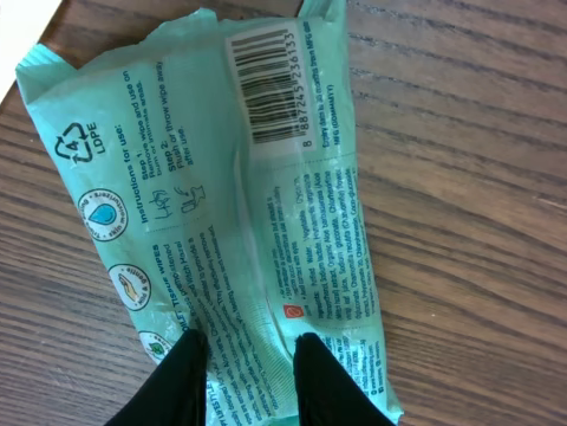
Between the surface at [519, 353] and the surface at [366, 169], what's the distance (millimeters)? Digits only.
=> 91
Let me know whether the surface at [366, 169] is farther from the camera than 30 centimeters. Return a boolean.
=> false
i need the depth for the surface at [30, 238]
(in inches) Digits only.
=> 4.6
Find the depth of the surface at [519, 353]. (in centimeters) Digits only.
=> 14.2
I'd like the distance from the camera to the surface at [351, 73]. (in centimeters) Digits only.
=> 10.9
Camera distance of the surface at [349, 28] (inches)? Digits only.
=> 4.1
